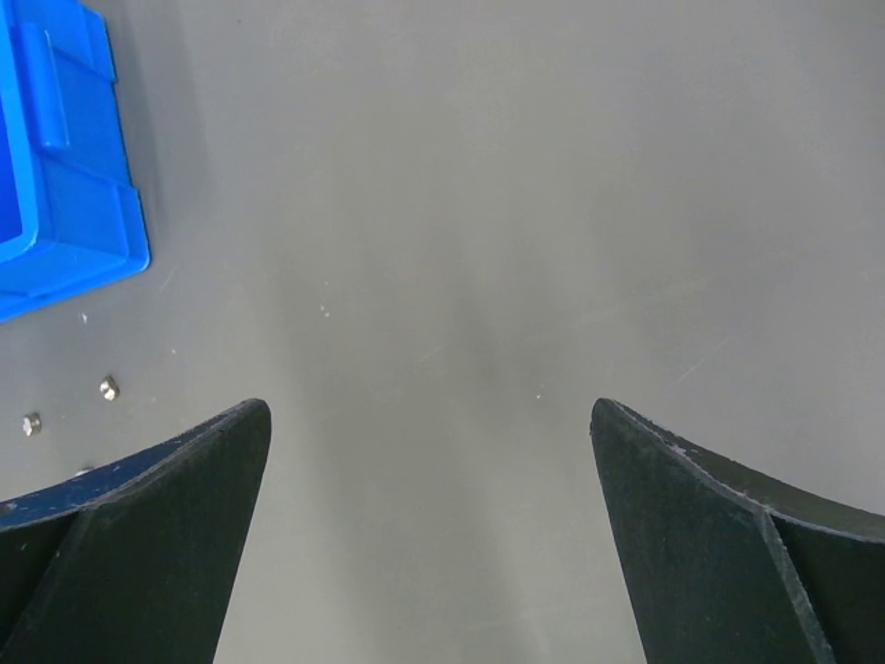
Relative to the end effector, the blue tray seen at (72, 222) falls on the left.
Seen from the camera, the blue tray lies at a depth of 29.8 cm.
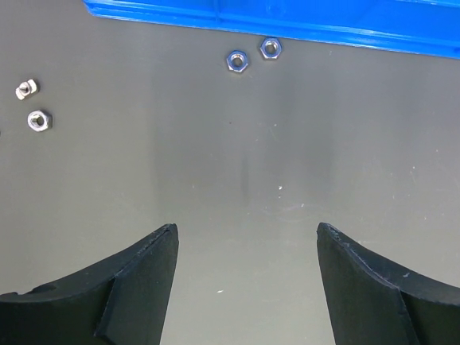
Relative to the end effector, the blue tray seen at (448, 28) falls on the right.
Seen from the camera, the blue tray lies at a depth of 17.0 cm.
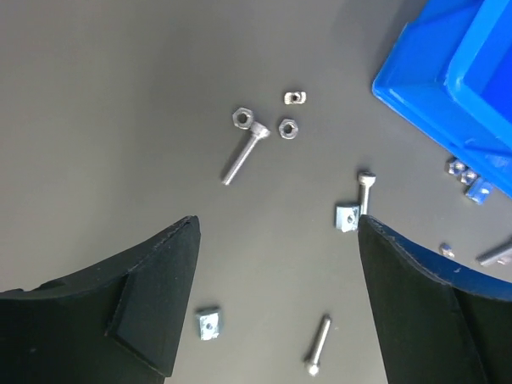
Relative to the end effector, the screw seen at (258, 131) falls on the left.
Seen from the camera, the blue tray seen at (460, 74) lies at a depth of 16.3 cm.
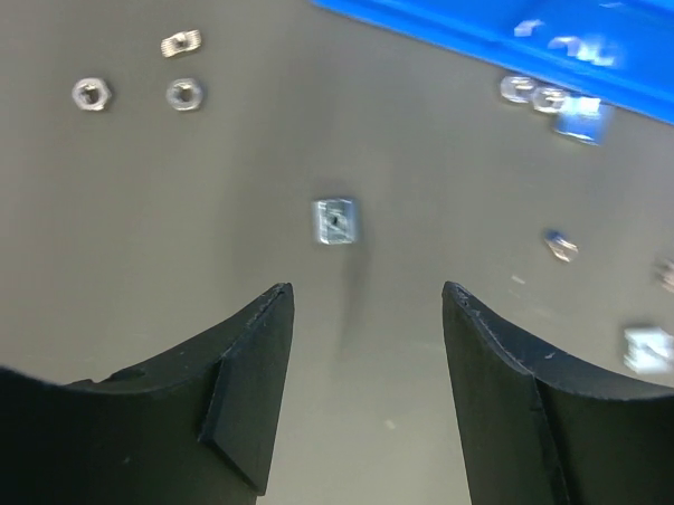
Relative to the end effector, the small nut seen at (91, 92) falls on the left.
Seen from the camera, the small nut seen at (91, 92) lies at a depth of 18.6 cm.
